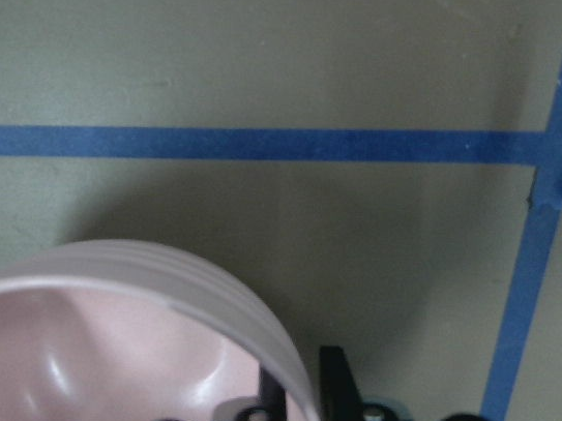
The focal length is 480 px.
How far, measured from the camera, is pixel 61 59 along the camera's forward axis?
0.14m

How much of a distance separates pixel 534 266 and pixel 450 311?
30 millimetres

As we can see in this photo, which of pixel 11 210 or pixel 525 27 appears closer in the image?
pixel 525 27

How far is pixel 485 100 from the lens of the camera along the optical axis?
0.447 feet

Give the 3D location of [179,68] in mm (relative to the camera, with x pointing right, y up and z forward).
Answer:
(-29, 41, 136)

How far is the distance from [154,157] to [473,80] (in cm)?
9.5

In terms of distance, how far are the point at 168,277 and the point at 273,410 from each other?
0.04 meters

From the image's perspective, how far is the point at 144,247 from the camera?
0.13 m

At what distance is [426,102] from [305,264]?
0.06 m

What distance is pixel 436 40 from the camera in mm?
130

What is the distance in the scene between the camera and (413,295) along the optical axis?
0.16 m

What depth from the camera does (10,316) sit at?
145 millimetres

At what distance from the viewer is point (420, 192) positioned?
0.15 meters

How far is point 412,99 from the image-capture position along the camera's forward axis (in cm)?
13.7

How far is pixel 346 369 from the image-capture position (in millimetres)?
142

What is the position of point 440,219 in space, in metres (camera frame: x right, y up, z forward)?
(0.050, -0.003, 0.152)

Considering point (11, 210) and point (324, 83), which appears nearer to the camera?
point (324, 83)

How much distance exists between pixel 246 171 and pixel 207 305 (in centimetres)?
5.2

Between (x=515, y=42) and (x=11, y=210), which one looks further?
(x=11, y=210)

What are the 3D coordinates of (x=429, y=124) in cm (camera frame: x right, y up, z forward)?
(4.3, 2.5, 14.0)

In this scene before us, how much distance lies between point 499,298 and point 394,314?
0.114 feet

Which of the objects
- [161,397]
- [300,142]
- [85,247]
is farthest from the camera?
[161,397]

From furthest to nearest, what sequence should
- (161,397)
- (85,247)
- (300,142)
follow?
1. (161,397)
2. (300,142)
3. (85,247)
